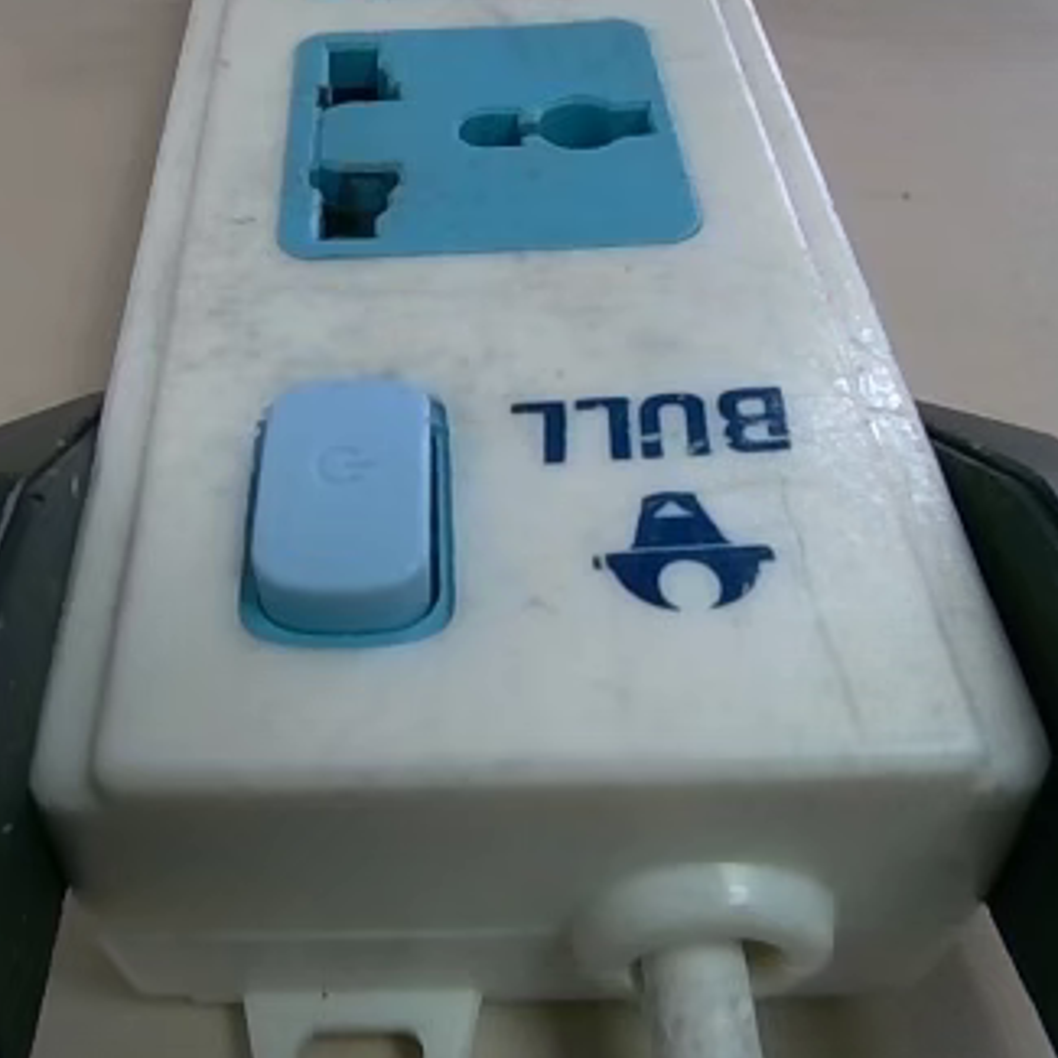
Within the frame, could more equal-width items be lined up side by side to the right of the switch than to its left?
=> Yes.
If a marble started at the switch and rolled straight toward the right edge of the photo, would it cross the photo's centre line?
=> Yes.
